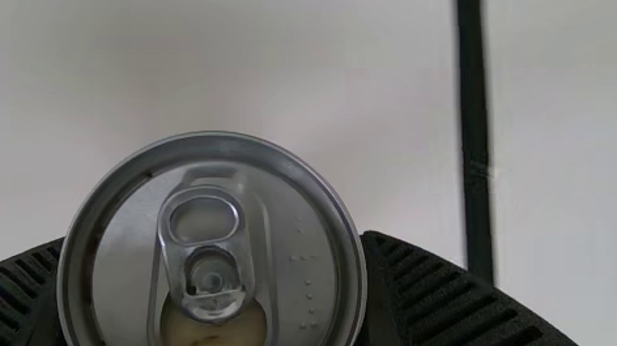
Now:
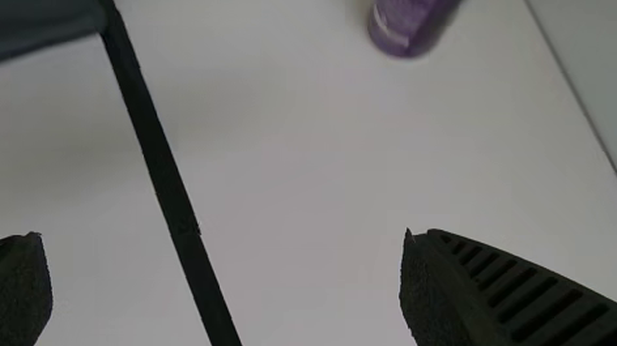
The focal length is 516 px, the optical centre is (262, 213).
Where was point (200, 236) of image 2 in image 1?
[493, 170]
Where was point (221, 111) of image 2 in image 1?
[556, 49]
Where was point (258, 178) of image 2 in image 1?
[573, 134]
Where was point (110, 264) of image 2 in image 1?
[394, 170]
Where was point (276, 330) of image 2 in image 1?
[541, 299]
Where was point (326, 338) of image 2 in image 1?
[589, 326]
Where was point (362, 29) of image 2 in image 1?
out of view
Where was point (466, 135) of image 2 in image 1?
out of view
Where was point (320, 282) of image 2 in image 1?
[603, 267]
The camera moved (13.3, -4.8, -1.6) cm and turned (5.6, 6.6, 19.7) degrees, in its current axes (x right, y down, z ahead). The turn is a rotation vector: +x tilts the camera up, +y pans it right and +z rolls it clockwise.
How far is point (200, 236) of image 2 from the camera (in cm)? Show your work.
Match in image 1: (493, 170)
Lens distortion: small
Corrected for the turn = (493, 170) rotated by (-5.6, -6.6, -19.7) degrees = (406, 159)
Shift in x = 406 - 200 = 206 px
Pixels from centre = 406 - 262 = 144 px
Depth = (focal length * move right - pixels from centre * move ahead) / shift = (516 * 13.3 - 144 * (-1.6)) / 206 = (6862.8 - (-230.4)) / 206 = 7093.2 / 206 = 34.4 cm
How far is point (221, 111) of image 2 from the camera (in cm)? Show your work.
Match in image 1: (556, 49)
Lens distortion: small
Corrected for the turn = (556, 49) rotated by (-5.6, -6.6, -19.7) degrees = (418, 37)
Shift in x = 418 - 221 = 197 px
Pixels from centre = 418 - 262 = 156 px
Depth = (focal length * move right - pixels from centre * move ahead) / shift = (516 * 13.3 - 156 * (-1.6)) / 197 = (6862.8 - (-249.6)) / 197 = 7112.4 / 197 = 36.1 cm
